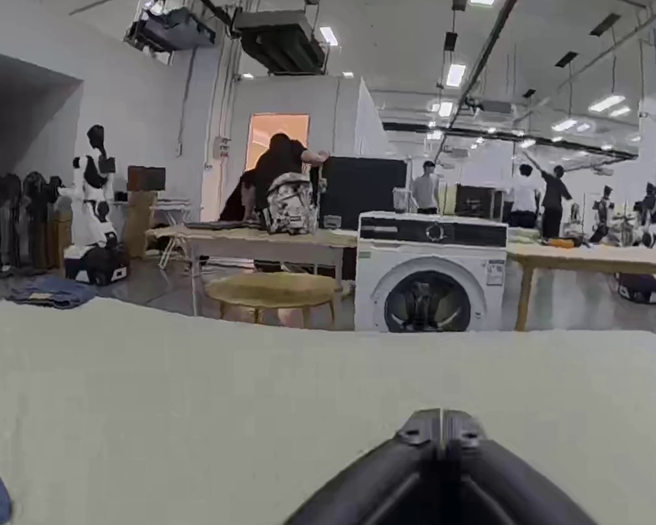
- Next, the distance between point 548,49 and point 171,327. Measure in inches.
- 377.5 inches
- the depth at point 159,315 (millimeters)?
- 1037 millimeters.
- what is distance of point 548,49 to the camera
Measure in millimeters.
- 6810 millimeters or so.
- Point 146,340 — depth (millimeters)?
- 836 millimeters from the camera.
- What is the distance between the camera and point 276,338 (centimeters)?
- Point 276,338 sits about 91.4 centimeters away.
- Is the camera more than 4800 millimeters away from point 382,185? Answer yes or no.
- No.
